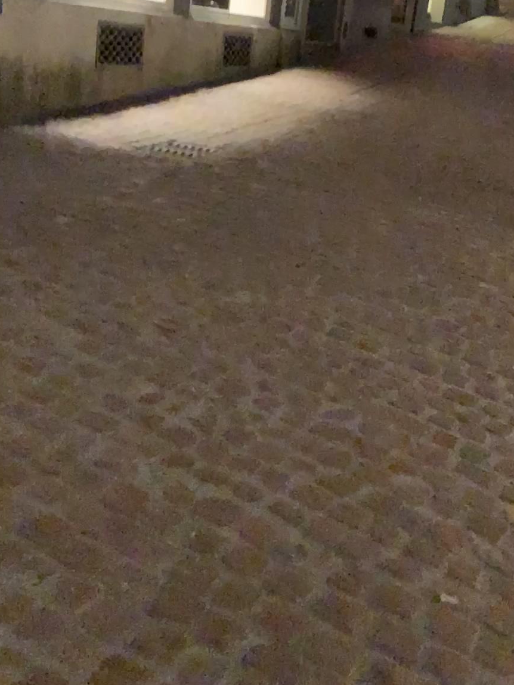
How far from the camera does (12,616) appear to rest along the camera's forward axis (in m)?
1.78

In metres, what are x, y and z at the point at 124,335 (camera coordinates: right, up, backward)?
(-0.42, 0.03, -3.06)

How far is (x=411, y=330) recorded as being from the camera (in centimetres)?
350

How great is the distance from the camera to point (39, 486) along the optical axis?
2182 millimetres

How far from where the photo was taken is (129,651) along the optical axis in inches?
68.7

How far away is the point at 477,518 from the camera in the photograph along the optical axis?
237 centimetres

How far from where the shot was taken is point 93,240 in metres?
3.88

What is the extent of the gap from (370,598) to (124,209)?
9.04 ft

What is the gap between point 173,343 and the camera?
10.0 ft

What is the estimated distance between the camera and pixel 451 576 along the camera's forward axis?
6.98 ft

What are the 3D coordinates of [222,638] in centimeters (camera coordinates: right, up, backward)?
(-6, -55, -182)

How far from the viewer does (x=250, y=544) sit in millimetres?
2116

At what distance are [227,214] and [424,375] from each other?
5.69 feet

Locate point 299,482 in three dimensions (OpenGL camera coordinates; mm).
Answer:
(106, -349, -2395)
